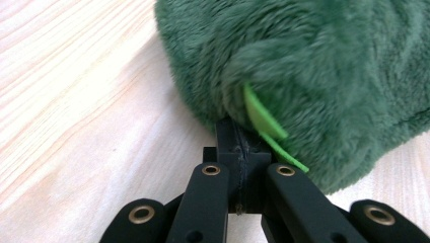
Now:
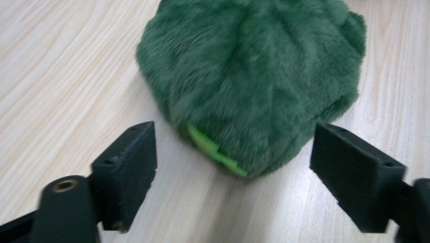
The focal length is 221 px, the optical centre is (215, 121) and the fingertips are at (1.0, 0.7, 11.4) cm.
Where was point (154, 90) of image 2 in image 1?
[174, 58]
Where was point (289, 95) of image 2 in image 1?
[375, 86]
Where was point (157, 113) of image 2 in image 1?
[171, 93]
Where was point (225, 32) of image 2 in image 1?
out of view
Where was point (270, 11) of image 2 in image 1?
out of view
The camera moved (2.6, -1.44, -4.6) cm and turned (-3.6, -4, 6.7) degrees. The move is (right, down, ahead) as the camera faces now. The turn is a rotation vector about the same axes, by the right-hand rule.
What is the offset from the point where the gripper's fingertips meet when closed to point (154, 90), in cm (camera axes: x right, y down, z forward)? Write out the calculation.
Match in image 1: (174, 58)
Lens distortion: small
Corrected for the turn = (174, 58) rotated by (3.6, 4, -6.7) degrees = (181, 48)
Disparity in y = 48 - 90 = -42 px
Pixels from centre = 48 - 121 = -73 px
Depth = (focal length · move down - pixels from centre · move ahead) / disparity = (221 · (-1.44) - (-73) · (-4.6)) / (-42) = (-318.24 - 335.8) / (-42) = -654.04 / (-42) = 15.6 cm
Right of the camera = (x - centre x) · depth / focal length = (154 - 215) · 15.6 / 221 = -4.3 cm
Down from the camera = (y - centre y) · depth / focal length = (90 - 121) · 15.6 / 221 = -2.2 cm
From the fingertips = (right, down, depth) - fingertips = (-4.3, -2.2, 15.6) - (1.0, 0.7, 11.4) = (-5.3, -2.9, 4.2) cm
If I closed now, would that point be between the fingertips? no
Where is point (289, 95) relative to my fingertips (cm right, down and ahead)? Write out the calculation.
Match in image 1: (375, 86)
Lens distortion: small
Corrected for the turn = (375, 86) rotated by (3.6, 4, -6.7) degrees = (396, 48)
Disparity in x = 396 - 289 = 107 px
Pixels from centre = 396 - 215 = 181 px
Depth = (focal length · move right - pixels from centre · move ahead) / disparity = (221 · 2.6 - 181 · (-4.6)) / 107 = (574.6 - (-832.6)) / 107 = 1407.2 / 107 = 13.2 cm
Right of the camera = (x - centre x) · depth / focal length = (289 - 215) · 13.2 / 221 = 4.4 cm
Down from the camera = (y - centre y) · depth / focal length = (95 - 121) · 13.2 / 221 = -1.6 cm
From the fingertips = (right, down, depth) - fingertips = (4.4, -1.6, 13.2) - (1.0, 0.7, 11.4) = (3.4, -2.3, 1.8) cm
If I closed now, would that point be between the fingertips? no
